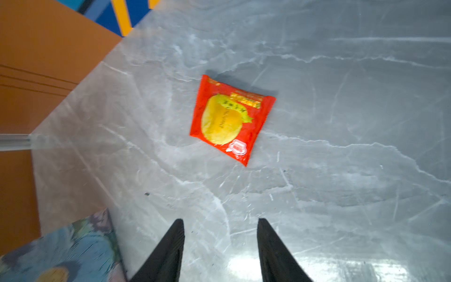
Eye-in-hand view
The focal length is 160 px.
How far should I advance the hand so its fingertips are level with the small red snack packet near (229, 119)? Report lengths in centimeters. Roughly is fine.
13 centimeters

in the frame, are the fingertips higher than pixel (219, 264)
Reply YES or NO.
YES

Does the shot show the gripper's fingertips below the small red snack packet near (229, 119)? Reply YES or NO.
YES

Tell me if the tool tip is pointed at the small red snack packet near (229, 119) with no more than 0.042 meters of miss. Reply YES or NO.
YES

